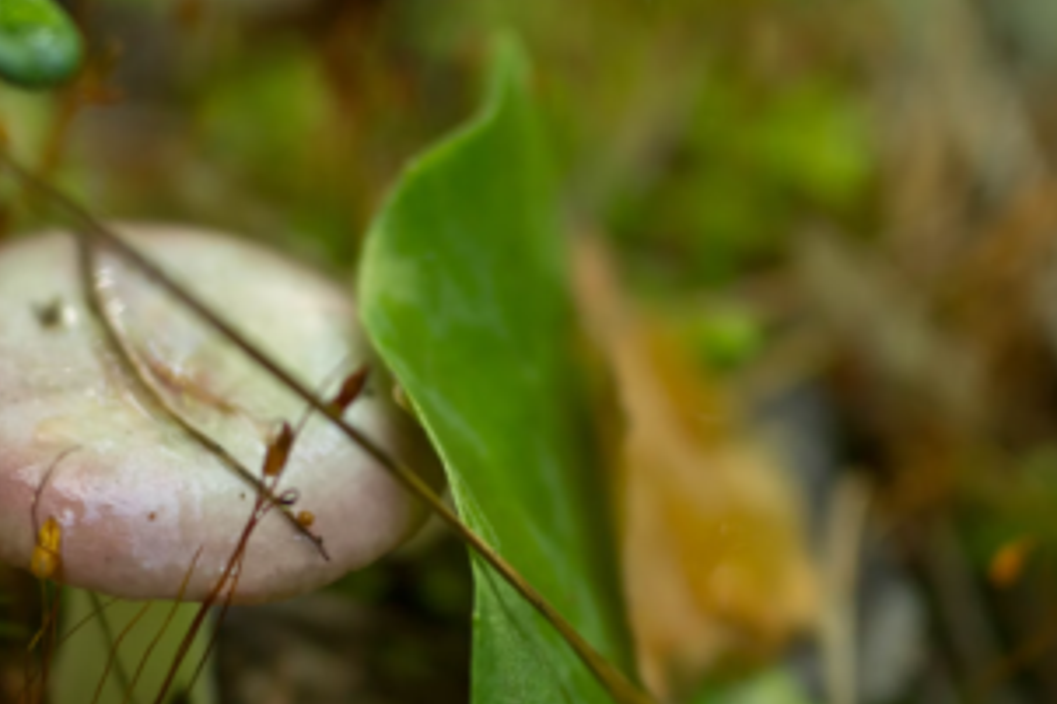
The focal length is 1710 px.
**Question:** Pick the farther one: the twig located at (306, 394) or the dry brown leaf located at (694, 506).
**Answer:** the dry brown leaf

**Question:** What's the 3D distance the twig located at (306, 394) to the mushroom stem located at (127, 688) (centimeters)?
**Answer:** approximately 2.5 cm

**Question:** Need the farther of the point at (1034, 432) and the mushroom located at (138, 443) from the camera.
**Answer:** the point at (1034, 432)

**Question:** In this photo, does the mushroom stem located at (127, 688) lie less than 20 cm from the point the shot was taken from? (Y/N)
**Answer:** Y

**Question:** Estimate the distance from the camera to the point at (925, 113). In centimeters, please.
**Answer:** approximately 23.0 cm

